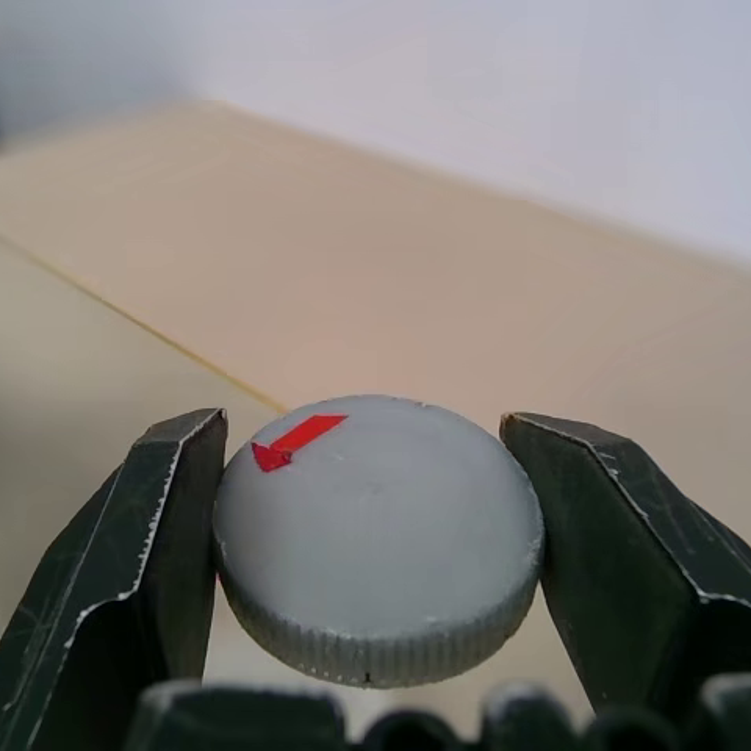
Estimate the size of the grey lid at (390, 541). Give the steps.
Actual size ~ 4.3 cm
Endpoints: (216, 541), (542, 541)
Size in the image = 542 - 216 = 326 px
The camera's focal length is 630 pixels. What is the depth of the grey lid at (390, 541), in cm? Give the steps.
Distance from the camera = focal length * actual size / size in the image = 630 * 4.3 / 326 = 8.3 cm
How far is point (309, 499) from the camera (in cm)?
8.4
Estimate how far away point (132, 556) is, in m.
0.06
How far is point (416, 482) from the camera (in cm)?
8.6
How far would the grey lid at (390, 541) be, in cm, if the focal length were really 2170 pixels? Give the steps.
Distance from the camera = focal length * actual size / size in the image = 2170 * 4.3 / 326 = 28.6 cm
